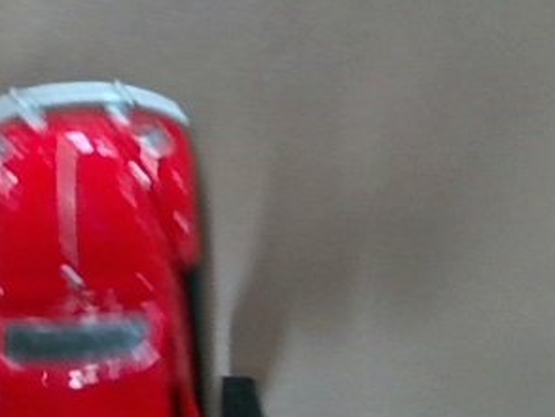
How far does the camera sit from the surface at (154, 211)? about 13.6 cm
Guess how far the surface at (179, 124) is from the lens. about 14.5 cm
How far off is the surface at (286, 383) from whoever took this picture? about 16.1 cm
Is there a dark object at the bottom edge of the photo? Yes, a small dark object pokes in at the bottom edge.
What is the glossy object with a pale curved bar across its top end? It is a toy car.
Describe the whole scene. A shiny red toy car with a silver bumper sits at the left edge, partly cut off by the frame. It rests on a plain greyish-brown surface with soft shadows, and a small dark shape shows at the bottom. The rest of the view is empty and the picture is a bit blurry.
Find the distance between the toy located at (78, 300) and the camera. about 13.1 cm
